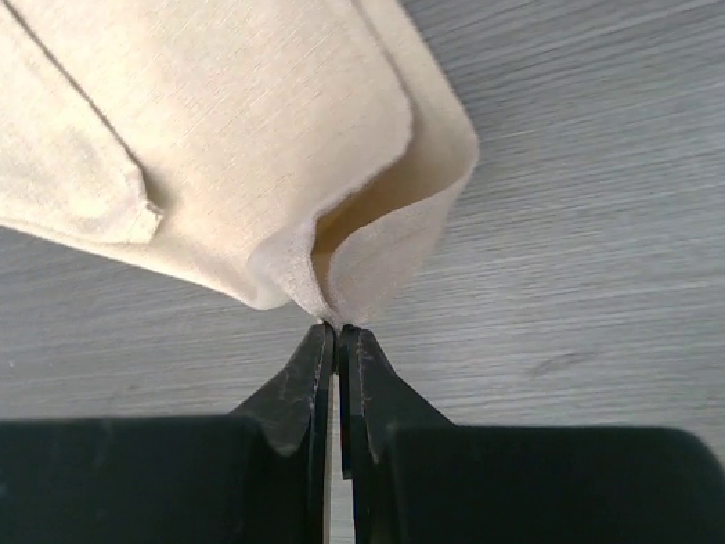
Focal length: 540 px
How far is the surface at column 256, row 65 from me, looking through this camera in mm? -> 237
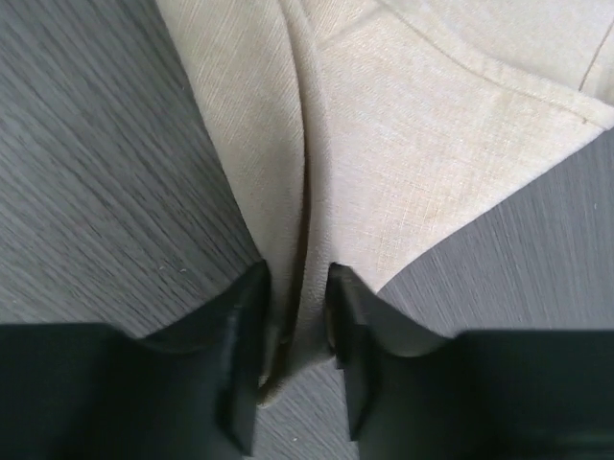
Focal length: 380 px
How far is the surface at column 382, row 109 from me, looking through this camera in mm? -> 162
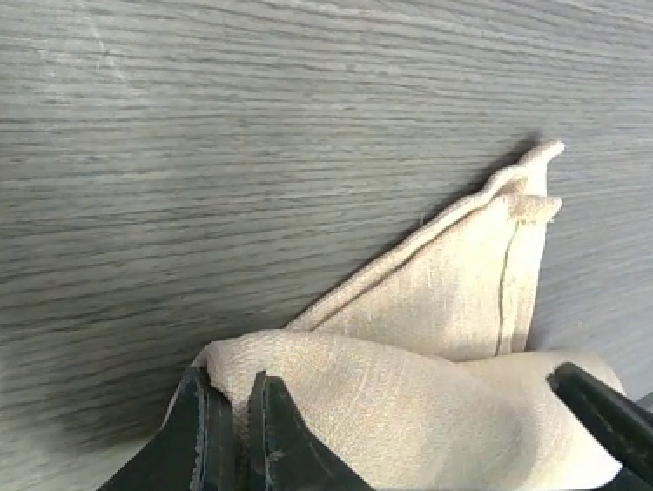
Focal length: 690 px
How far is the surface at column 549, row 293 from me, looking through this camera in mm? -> 289
